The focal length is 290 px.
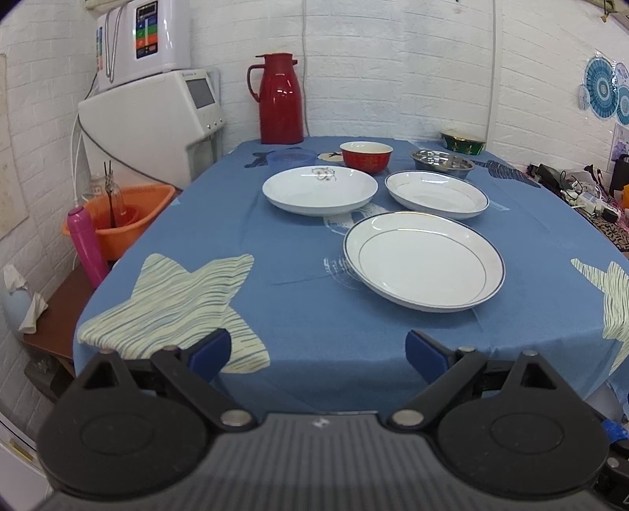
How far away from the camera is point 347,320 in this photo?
10.11 inches

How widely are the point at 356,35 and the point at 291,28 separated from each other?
210 mm

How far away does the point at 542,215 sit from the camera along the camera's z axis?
1.478 ft

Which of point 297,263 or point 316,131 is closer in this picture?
point 297,263

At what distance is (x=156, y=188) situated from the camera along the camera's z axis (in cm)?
76.0

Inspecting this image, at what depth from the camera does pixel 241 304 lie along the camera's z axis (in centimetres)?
27.3

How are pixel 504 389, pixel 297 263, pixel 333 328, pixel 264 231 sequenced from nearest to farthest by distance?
1. pixel 504 389
2. pixel 333 328
3. pixel 297 263
4. pixel 264 231

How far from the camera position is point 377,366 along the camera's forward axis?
0.724 feet

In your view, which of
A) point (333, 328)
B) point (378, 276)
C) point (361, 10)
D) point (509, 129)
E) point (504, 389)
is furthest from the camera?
point (509, 129)

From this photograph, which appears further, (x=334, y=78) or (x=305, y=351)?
(x=334, y=78)

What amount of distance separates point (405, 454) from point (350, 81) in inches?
39.49

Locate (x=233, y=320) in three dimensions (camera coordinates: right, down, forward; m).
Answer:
(-0.082, 0.054, 0.251)

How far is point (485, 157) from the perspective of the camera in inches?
31.99

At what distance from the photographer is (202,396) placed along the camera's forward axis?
6.6cm

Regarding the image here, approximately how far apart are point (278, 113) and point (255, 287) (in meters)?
0.680

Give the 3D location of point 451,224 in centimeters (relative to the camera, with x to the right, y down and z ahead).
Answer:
(16.2, -4.7, 35.0)

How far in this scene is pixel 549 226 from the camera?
0.417m

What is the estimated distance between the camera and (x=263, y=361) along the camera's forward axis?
0.222 meters

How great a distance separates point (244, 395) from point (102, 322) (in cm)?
17.4

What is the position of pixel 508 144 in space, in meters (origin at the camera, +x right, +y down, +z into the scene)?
(0.716, -0.455, 0.918)

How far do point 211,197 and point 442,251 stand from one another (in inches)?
15.50

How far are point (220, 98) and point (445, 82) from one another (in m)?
0.774

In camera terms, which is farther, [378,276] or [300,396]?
[378,276]
